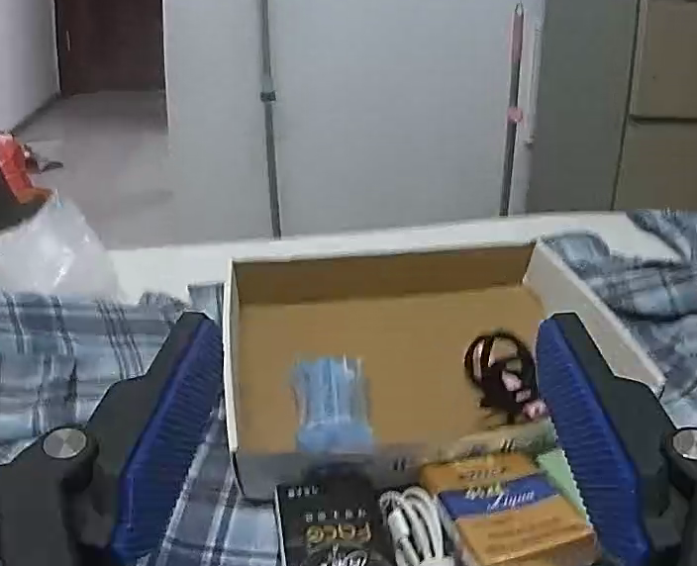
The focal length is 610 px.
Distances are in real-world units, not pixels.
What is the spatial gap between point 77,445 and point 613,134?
4.034 feet

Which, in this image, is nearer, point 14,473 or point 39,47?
point 14,473

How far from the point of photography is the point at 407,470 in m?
0.30

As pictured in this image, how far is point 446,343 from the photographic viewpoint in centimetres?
41.9

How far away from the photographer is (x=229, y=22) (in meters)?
1.31

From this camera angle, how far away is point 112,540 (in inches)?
2.99

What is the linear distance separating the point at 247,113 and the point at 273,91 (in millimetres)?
93

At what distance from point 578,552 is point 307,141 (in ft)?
4.44

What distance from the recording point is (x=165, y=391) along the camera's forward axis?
0.339 feet

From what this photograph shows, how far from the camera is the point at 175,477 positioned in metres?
0.10

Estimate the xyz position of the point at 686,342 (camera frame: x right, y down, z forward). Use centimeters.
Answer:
(24.4, 5.4, 39.8)

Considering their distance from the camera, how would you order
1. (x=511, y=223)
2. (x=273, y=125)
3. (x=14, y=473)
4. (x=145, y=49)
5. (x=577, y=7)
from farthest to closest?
(x=145, y=49) > (x=273, y=125) > (x=577, y=7) > (x=511, y=223) > (x=14, y=473)

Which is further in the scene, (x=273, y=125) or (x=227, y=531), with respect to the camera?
(x=273, y=125)

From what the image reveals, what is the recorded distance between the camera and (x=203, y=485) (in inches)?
12.24

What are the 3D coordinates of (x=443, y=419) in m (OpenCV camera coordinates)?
(0.055, 0.083, 0.357)

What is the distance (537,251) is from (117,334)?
0.31 metres

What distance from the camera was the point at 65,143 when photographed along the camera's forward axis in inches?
118.14

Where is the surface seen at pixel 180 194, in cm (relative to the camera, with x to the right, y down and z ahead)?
(-43.4, -21.8, 152.1)

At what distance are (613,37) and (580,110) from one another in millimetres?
220

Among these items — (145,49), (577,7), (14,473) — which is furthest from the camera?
(145,49)

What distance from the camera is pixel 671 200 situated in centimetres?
114.8

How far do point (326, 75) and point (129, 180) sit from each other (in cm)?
153.8

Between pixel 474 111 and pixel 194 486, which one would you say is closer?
pixel 194 486
